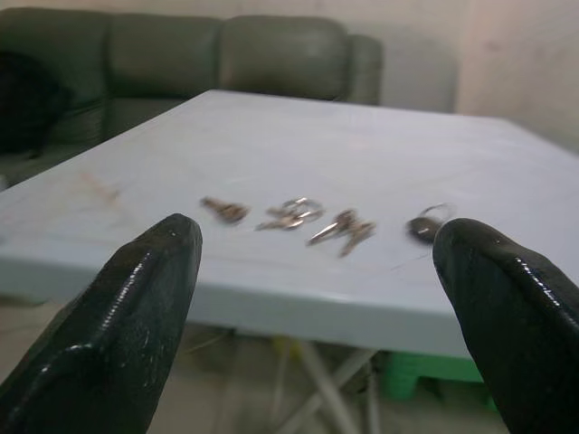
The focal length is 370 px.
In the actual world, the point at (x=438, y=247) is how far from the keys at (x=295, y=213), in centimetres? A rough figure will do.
27cm
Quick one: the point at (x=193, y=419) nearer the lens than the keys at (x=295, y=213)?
no
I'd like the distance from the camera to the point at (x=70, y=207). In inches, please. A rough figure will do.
14in
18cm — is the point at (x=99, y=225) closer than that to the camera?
no
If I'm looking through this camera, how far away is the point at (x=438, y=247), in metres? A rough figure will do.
0.10m
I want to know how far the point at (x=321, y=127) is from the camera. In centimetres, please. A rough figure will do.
79cm
